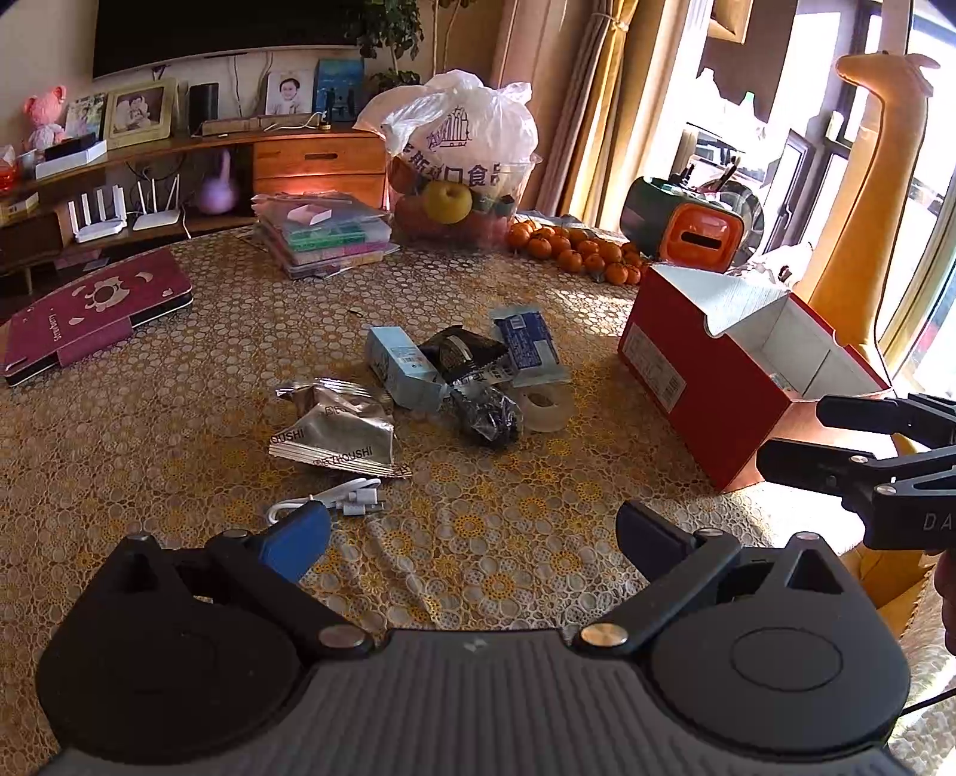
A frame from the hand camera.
Q1. Teleop here, how wide is the cardboard box at (410, 378) so I can set the jaws?
A1. 39mm.

Q2. Which would the camera see as farther away: the fruit bag or the cardboard box at (410, 378)?
A2. The fruit bag.

